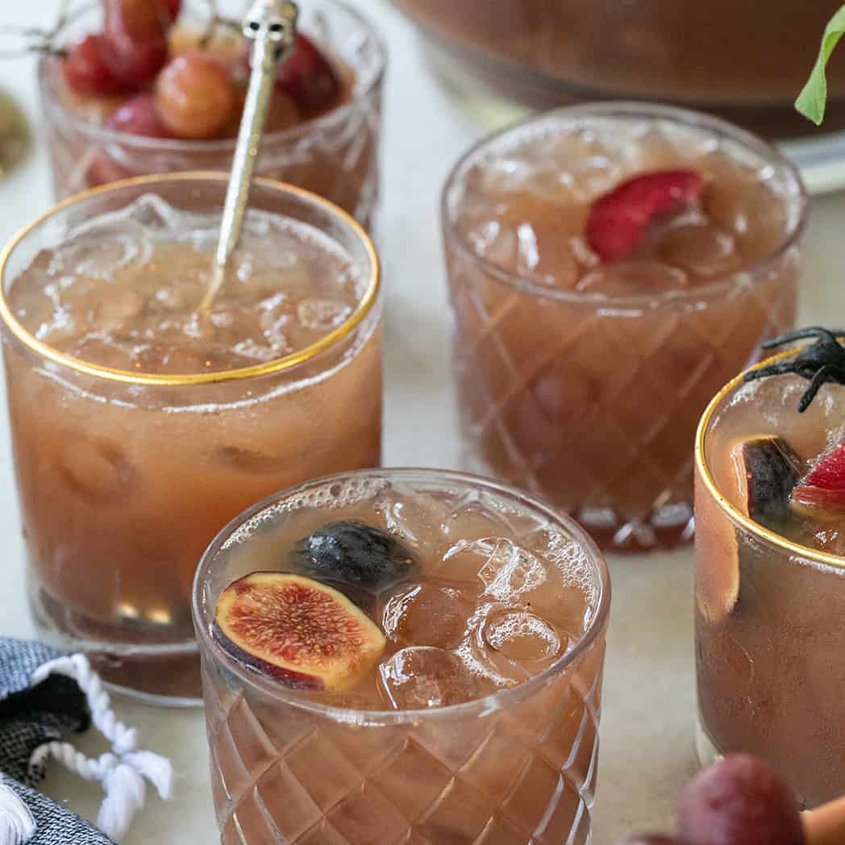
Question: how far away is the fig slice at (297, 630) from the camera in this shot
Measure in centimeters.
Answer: 56.0 cm

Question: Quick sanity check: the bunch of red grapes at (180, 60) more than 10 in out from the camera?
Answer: yes

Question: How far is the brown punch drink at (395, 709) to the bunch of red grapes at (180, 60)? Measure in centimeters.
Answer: 25.4 cm

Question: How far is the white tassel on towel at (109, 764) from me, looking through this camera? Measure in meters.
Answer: 0.625 m

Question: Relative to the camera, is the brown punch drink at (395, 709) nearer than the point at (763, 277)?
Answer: yes

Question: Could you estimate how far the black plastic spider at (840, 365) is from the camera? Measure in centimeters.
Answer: 59.4 cm

